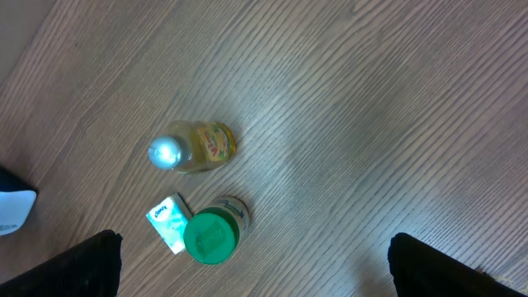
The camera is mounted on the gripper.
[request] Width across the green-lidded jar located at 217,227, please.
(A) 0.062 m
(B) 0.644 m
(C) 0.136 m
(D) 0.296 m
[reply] A
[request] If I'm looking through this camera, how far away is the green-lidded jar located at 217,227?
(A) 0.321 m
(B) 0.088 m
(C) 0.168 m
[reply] A
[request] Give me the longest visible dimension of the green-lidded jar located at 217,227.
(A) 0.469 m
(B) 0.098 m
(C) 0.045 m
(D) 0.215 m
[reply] B
